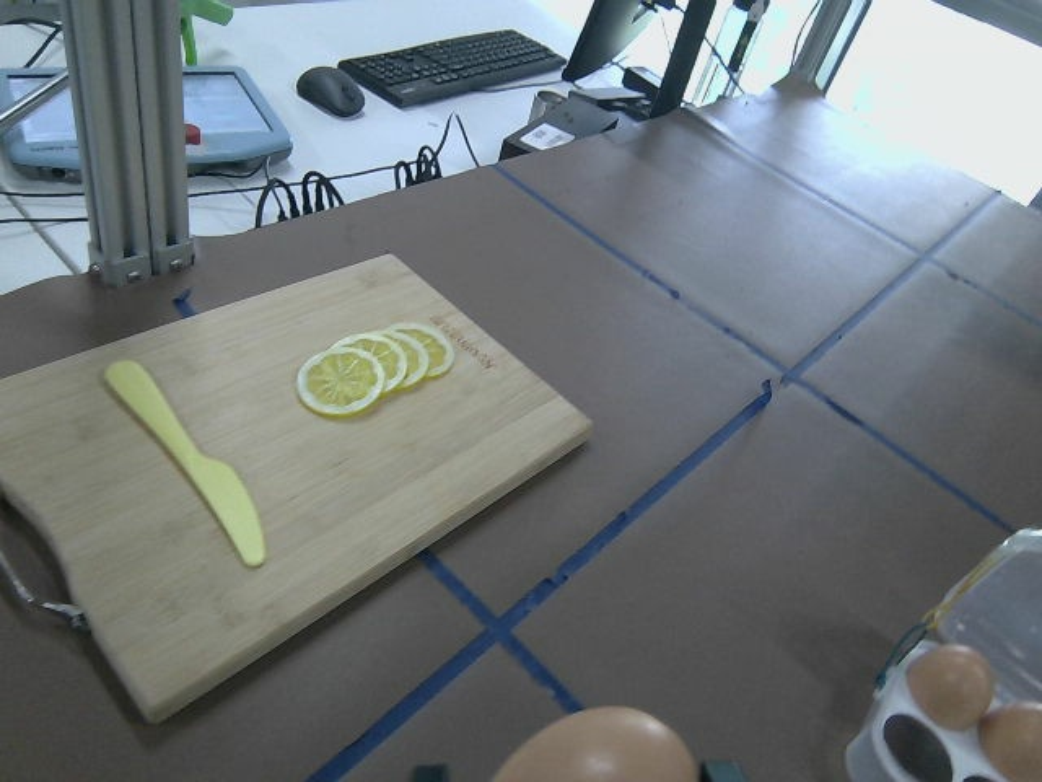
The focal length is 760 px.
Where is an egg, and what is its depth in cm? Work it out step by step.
Pixel: (950, 680)
Edge pixels: (921, 709), (985, 661)
Span in the image = sqrt((985 - 921)^2 + (709 - 661)^2) = 80 px
Real span: about 4.7 cm
Distance from the camera = focal length * real span / span in the image = 760 * 4.7 / 80 = 44.6 cm
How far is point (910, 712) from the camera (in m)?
0.419
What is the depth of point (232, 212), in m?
0.826
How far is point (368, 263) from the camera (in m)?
0.635
